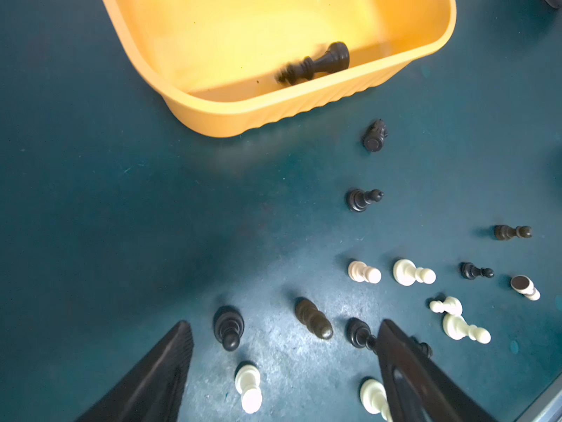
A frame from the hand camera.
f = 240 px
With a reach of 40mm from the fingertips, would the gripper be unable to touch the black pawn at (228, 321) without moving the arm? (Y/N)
Y
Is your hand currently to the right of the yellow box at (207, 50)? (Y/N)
Y
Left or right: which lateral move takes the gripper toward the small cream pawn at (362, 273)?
right
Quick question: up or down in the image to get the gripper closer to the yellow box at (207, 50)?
up
